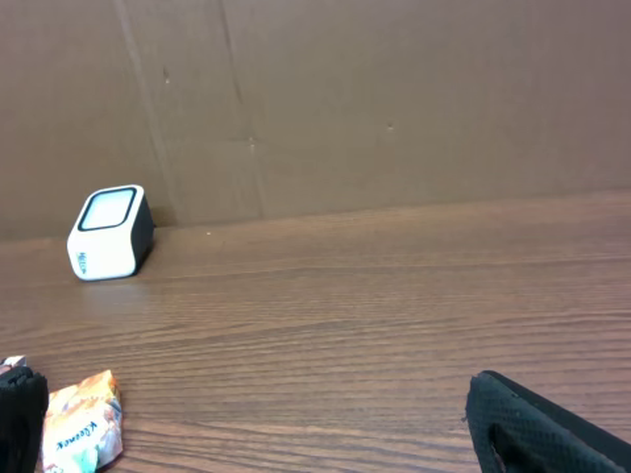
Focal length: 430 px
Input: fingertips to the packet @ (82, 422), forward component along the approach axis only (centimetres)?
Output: 15 centimetres or so.
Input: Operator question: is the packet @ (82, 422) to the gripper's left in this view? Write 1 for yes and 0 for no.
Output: 1
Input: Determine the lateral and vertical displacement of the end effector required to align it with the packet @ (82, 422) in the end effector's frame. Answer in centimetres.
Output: Move the gripper 13 centimetres left and 18 centimetres down.
